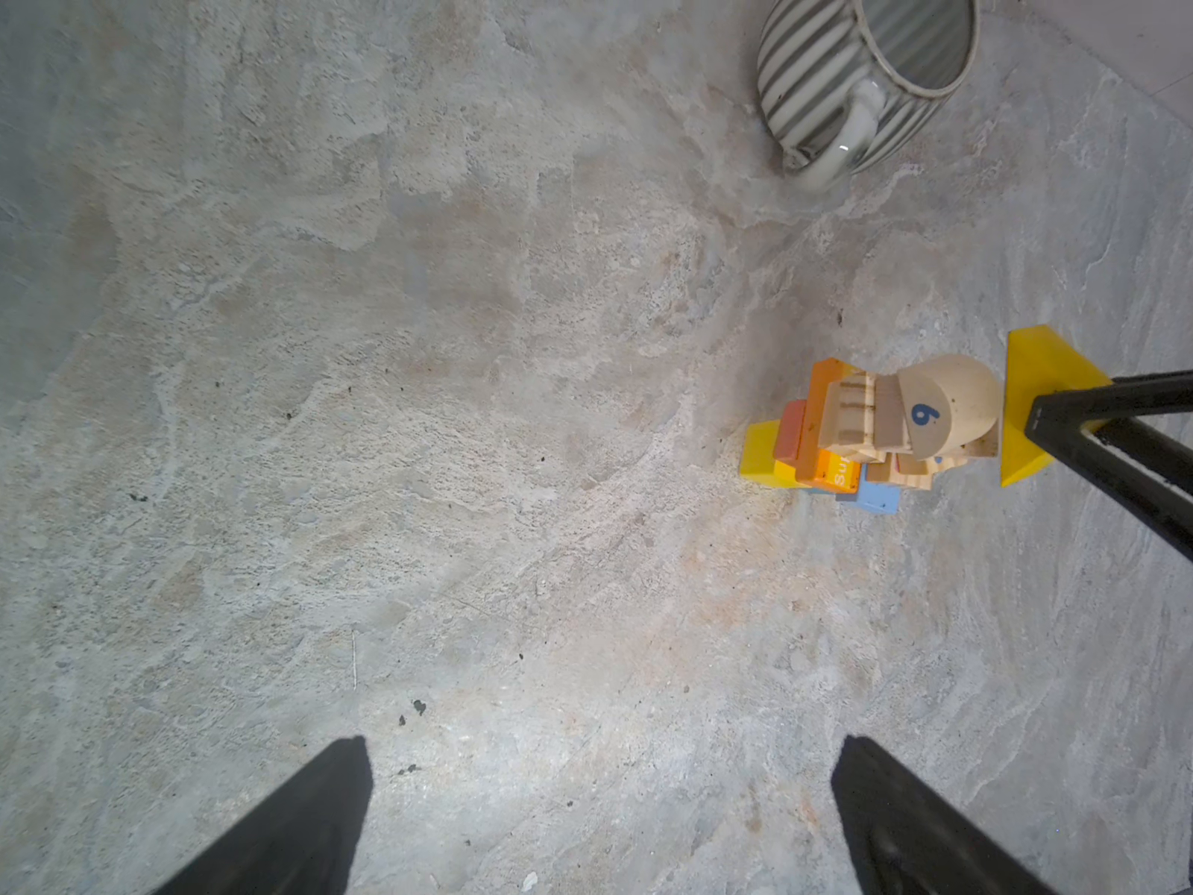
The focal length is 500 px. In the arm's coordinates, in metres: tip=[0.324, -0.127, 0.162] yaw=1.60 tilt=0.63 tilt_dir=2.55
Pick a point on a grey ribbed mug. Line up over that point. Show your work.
Grey ribbed mug: pixel (863, 66)
Where the gripper would land: (469, 604)
Gap right in the picture ~ 0.168 m
Gap up in the picture ~ 0.237 m
Picture right, in the arm's axes = (cos(yaw), sin(yaw)) = (cos(1.60), sin(1.60)) = (-0.029, 1.000)
Picture up, in the arm's axes = (-sin(yaw), cos(yaw)) = (-1.000, -0.029)
Move = gap right * picture right + gap up * picture up = 0.168 * (-0.029, 1.000) + 0.237 * (-1.000, -0.029) = (-0.242, 0.161) m
Target = tip + move = (0.324, -0.127) + (-0.242, 0.161) = (0.082, 0.034) m
Distance to move = sqrt((-0.242)**2 + 0.161**2) = 0.291 m
Lined up to begin with (within 0.02 m)? 0.291 >= 0.02, so no
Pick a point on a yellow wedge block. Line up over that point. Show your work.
Yellow wedge block: pixel (764, 470)
Where the gripper would land: (469, 604)
Gap right in the picture ~ 0.154 m
Gap up in the picture ~ 0.060 m
Picture right, in the arm's axes = (cos(yaw), sin(yaw)) = (cos(1.60), sin(1.60)) = (-0.029, 1.000)
Picture up, in the arm's axes = (-sin(yaw), cos(yaw)) = (-1.000, -0.029)
Move = gap right * picture right + gap up * picture up = 0.154 * (-0.029, 1.000) + 0.060 * (-1.000, -0.029) = (-0.064, 0.152) m
Target = tip + move = (0.324, -0.127) + (-0.064, 0.152) = (0.260, 0.025) m
Distance to move = sqrt((-0.064)**2 + 0.152**2) = 0.165 m
Lined up to begin with (within 0.02 m)? 0.165 >= 0.02, so no
